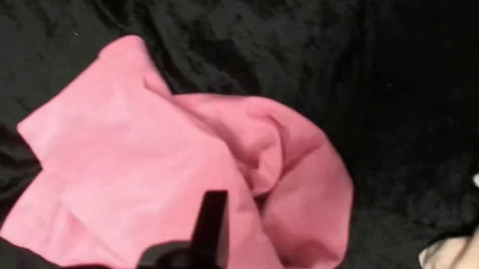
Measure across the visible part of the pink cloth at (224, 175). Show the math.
True span ≈ 23.7 cm
Edge pixels: (22, 136), (350, 200)
Span in the image = √((350 − 22)² + (200 − 136)²) = 334 px
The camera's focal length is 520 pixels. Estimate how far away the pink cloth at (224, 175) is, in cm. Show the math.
Distance from the camera = focal length × true span / span in the image = 520 × 23.7 / 334 = 36.9 cm
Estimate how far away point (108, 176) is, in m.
0.356
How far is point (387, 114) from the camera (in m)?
0.369
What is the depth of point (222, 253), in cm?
13.6
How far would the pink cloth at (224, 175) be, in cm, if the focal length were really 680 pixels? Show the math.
Distance from the camera = focal length × true span / span in the image = 680 × 23.7 / 334 = 48.3 cm
